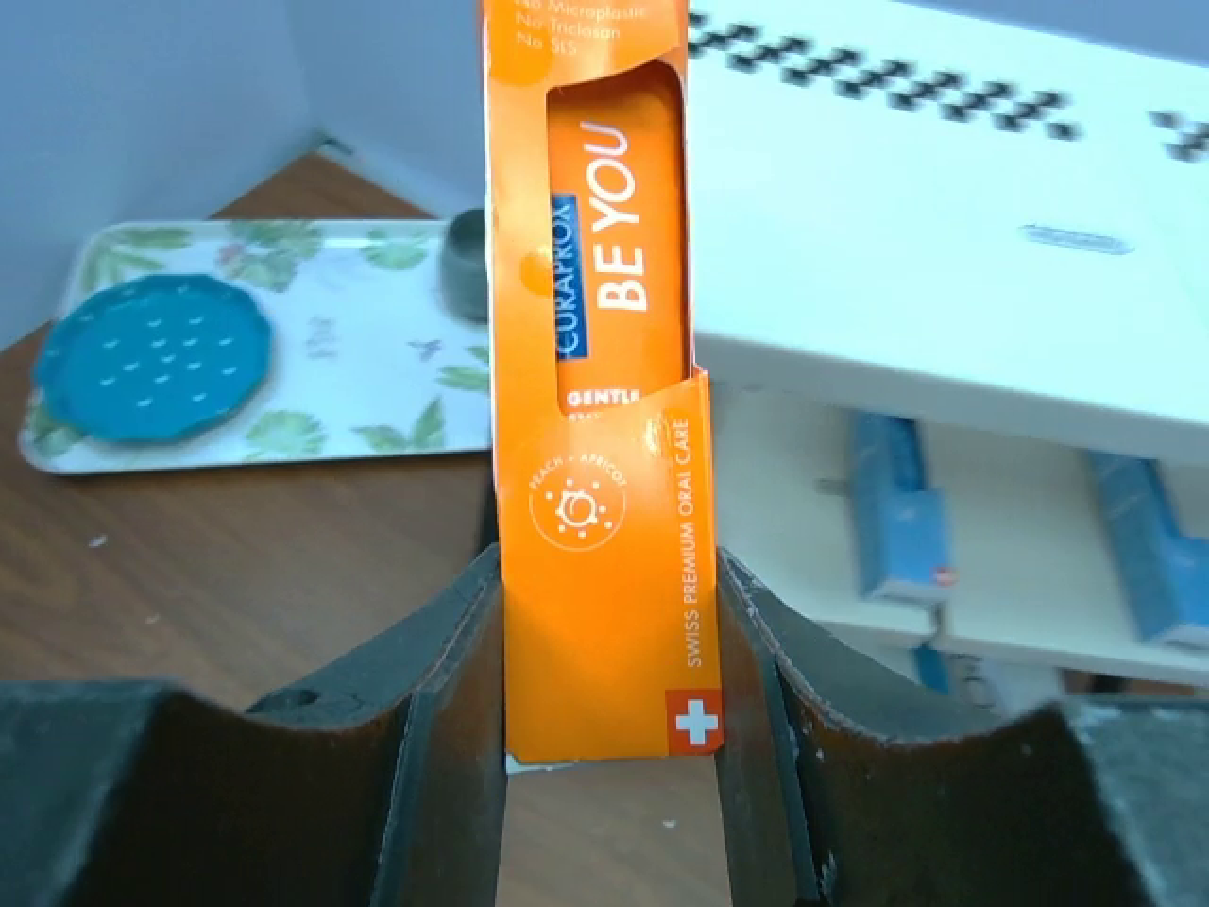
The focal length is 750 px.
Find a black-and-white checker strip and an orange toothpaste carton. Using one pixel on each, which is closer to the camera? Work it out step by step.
Black-and-white checker strip: pixel (858, 76), depth ≈ 32.6 cm
Orange toothpaste carton: pixel (601, 392), depth ≈ 13.1 cm
Compare the depths: 13.1 < 32.6
Answer: orange toothpaste carton
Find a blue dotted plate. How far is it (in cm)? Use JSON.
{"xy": [161, 354], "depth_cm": 68.5}
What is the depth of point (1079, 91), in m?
0.346
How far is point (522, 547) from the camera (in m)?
0.124
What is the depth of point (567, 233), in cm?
13.4
